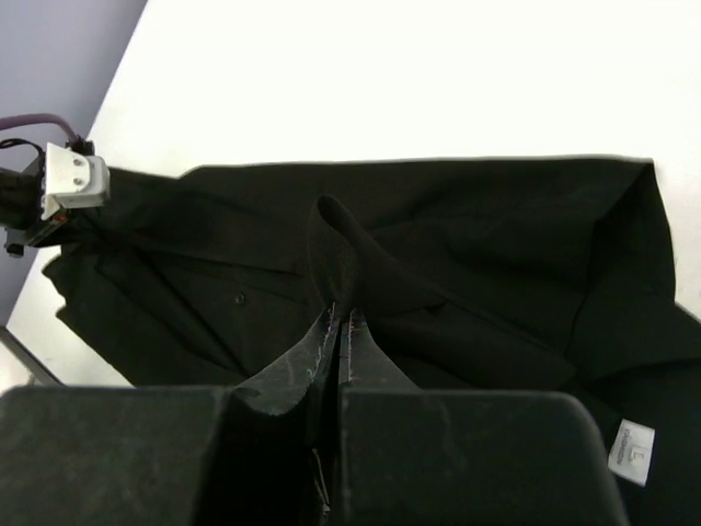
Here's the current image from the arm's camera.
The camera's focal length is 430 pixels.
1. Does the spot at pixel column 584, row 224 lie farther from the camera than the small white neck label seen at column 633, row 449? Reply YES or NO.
YES
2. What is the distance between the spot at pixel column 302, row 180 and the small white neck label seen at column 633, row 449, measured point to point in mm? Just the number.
341
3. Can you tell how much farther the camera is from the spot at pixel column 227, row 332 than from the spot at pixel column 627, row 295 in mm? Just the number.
158
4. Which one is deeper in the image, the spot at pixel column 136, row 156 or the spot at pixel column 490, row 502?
spot at pixel column 136, row 156
